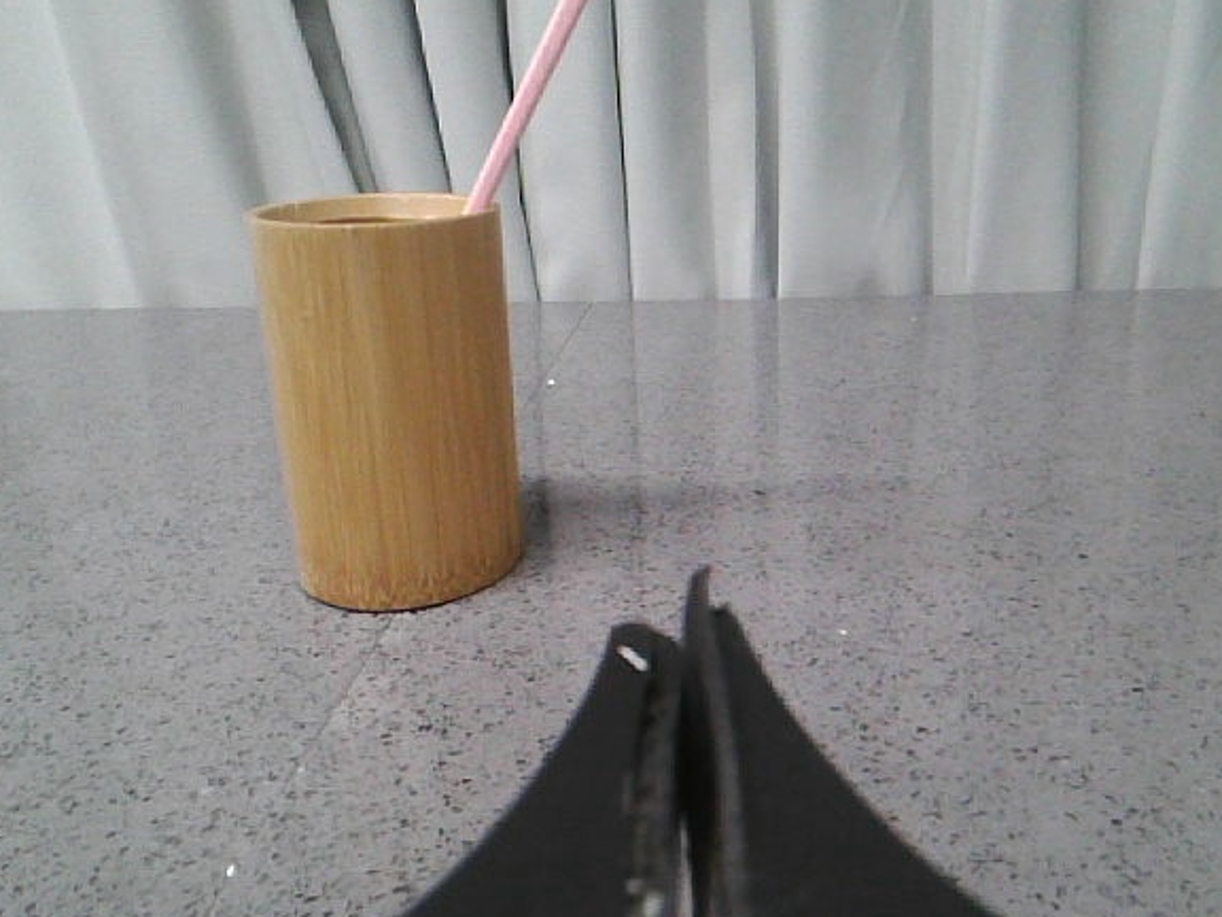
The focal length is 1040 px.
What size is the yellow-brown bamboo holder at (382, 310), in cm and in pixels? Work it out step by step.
Actual size ~ 15.0 cm
Opposite edges: (371, 196), (419, 605)
Size in pixels = sqrt((419 - 371)**2 + (605 - 196)**2) = 412 px
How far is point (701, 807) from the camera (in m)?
0.088
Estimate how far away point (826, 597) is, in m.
0.352
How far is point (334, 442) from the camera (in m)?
0.336
